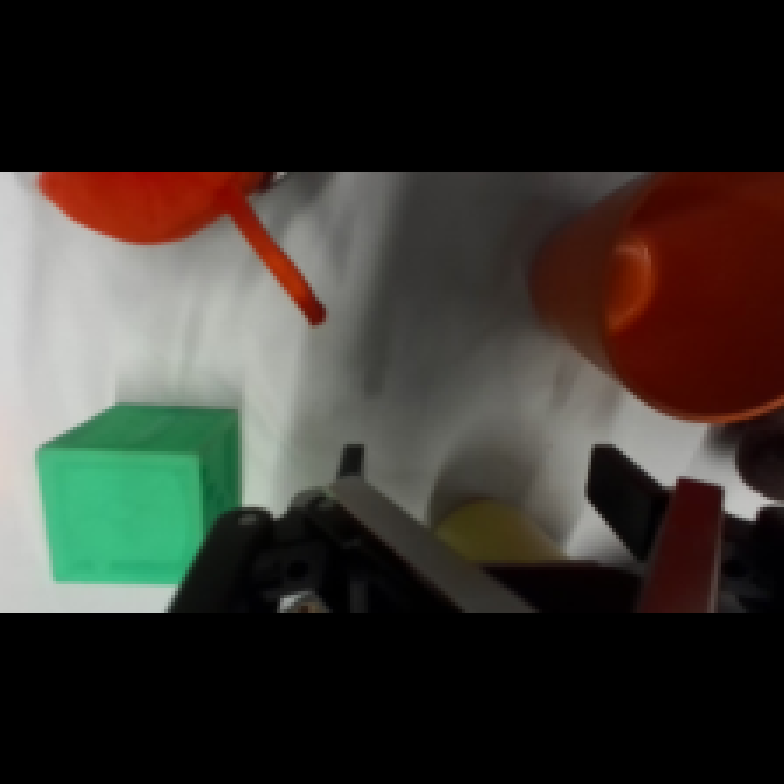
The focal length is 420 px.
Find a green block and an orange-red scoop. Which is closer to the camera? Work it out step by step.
Green block: at (131, 495), depth ≈ 15.9 cm
Orange-red scoop: at (148, 208), depth ≈ 11.0 cm
Comparison: 11.0 < 15.9
Closer to the camera: orange-red scoop
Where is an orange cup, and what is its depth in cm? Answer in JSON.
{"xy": [670, 285], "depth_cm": 18.6}
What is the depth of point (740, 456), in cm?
19.6
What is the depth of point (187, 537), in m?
0.165
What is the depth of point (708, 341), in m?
0.162
